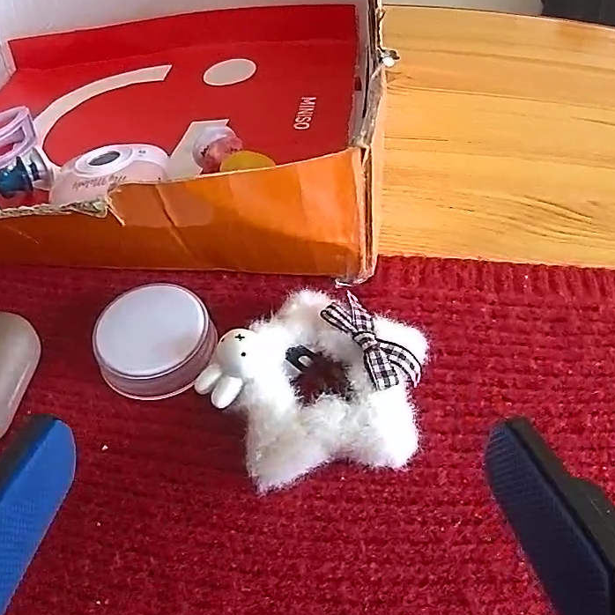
nearer of the white star plush and the round white tin: The white star plush
sensor-to-wooden table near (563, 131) distance: 25.6 cm
estimated width of the round white tin: 3.8 cm
true distance the white star plush near (334, 404) to the wooden table near (563, 131): 21.0 cm
